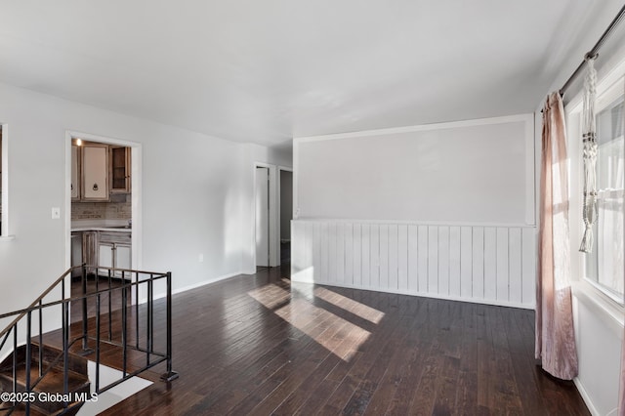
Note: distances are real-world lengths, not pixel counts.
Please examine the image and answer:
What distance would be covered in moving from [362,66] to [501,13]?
40.8 inches

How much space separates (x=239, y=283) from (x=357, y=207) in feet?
7.23

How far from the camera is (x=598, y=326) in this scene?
200cm

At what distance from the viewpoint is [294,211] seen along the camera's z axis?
228 inches

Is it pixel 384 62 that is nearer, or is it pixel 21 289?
pixel 384 62

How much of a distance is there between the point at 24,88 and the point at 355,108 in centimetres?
331

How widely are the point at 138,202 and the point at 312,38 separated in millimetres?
3157

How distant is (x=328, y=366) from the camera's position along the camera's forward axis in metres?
2.65

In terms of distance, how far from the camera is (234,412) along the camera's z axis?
2062 mm

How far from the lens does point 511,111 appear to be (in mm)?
4156

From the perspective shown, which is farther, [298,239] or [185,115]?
[298,239]

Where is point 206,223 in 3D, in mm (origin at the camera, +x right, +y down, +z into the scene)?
(-1669, 238, 5414)

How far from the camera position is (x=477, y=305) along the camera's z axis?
4.27 m

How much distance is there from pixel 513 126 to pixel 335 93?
2443mm

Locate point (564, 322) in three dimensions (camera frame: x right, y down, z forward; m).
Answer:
(1.74, 0.79, 2.38)

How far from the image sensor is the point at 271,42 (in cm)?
238

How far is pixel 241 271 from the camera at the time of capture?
615 cm

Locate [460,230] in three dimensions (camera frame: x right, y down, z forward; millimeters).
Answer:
(1912, 297, 4441)

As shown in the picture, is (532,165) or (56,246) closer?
(56,246)

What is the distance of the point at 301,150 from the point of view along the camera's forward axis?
5.69 metres

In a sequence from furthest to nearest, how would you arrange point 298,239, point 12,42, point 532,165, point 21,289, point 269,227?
point 269,227 > point 298,239 > point 532,165 > point 21,289 > point 12,42

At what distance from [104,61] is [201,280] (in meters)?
3.49

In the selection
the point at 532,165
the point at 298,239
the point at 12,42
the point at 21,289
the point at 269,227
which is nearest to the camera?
the point at 12,42
